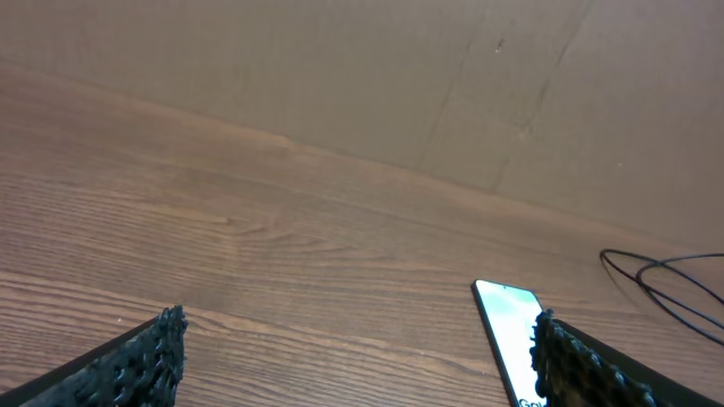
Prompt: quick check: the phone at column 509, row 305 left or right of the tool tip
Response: Going by the photo, right.

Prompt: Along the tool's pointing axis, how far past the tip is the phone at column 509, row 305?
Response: 22.9 centimeters in the pointing direction.

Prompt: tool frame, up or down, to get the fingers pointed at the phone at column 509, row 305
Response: It's down in the gripper's frame.

